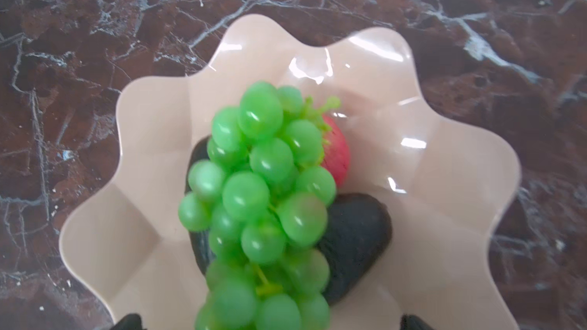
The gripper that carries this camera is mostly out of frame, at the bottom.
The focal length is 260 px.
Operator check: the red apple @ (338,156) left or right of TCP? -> To center on the red apple @ (338,156), the arm must translate right.
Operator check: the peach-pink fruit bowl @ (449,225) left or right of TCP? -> To center on the peach-pink fruit bowl @ (449,225), the arm must translate right.
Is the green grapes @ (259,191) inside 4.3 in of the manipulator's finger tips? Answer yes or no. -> yes
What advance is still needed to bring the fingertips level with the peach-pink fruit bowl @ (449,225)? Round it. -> Along the tool axis, the peach-pink fruit bowl @ (449,225) sits beyond the tool tip by 7 cm.
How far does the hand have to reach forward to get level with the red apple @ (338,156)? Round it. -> In the pointing direction, the distance still to close between the jaws and the red apple @ (338,156) is 9 cm.
